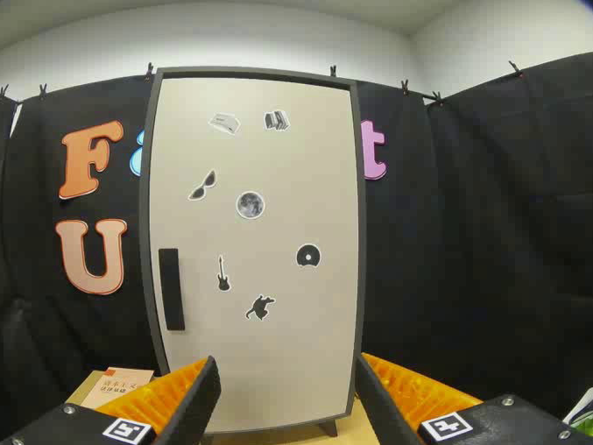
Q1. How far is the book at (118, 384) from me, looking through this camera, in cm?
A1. 54.6 cm.

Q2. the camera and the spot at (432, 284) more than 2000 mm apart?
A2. No.

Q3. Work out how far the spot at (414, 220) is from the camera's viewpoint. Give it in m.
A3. 1.105 m.

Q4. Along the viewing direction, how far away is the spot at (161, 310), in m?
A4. 0.378 m.

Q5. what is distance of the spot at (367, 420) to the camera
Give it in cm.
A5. 56.2 cm.

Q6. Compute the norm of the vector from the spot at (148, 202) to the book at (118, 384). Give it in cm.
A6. 61.8 cm.

